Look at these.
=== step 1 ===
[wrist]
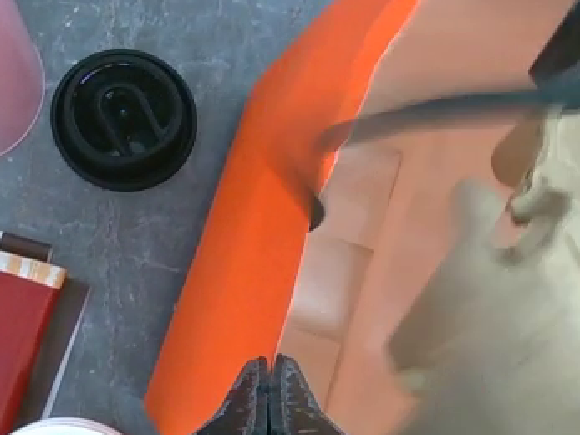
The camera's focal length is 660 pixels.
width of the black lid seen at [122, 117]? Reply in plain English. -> It measures about 8.8 cm.
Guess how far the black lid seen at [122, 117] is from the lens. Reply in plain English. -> 39.5 cm.
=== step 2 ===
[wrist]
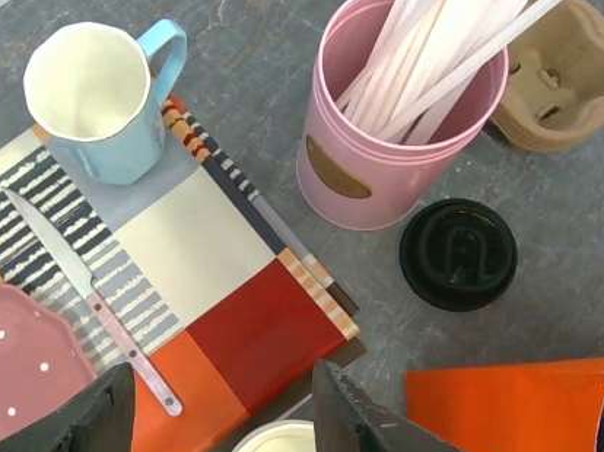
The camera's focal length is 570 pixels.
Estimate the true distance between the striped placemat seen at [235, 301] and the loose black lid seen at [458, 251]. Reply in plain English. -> Best guess: 17.4 cm.
